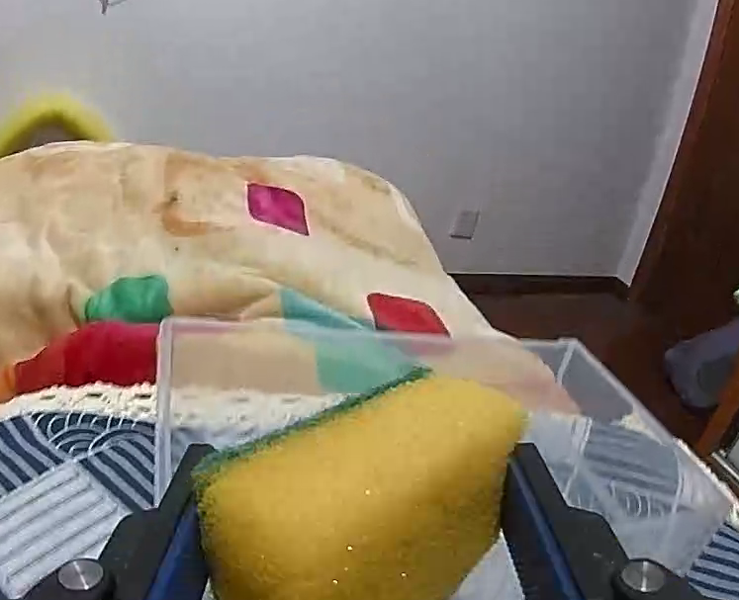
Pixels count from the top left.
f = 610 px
Input: How far off is the spot at <455, 168> from whoever took this picture in metres? Number only.
Output: 1.87
Input: Report the depth value at the spot at <8, 568>. Give it in metres. Number only.
Output: 0.21
Input: Which is at less depth: the spot at <213, 35> or the spot at <698, 90>?
Output: spot at <213, 35>
Input: Is it the spot at <24, 111> or the spot at <554, 322> that's closer to the camera?
Output: spot at <24, 111>
Input: The spot at <24, 111> to the spot at <213, 35>, how far in metres? Number only.
Output: 0.51
Input: dist the spot at <8, 568> to the spot at <674, 40> in metres? Number only.
Output: 2.45
